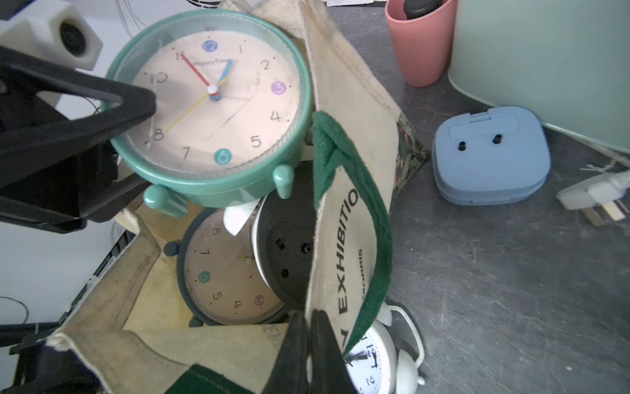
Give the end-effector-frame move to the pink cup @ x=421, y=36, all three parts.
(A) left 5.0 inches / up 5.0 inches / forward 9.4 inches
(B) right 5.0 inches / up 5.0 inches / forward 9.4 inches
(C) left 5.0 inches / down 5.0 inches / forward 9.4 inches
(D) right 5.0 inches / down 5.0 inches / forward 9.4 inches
B
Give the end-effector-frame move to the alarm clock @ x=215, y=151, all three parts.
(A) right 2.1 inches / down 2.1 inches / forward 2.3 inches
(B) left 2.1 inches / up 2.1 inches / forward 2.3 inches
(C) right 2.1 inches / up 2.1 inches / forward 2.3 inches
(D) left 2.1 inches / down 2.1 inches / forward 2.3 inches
B
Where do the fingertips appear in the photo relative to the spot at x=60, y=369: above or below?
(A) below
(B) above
B
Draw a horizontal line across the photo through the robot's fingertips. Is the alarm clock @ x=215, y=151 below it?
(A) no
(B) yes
A
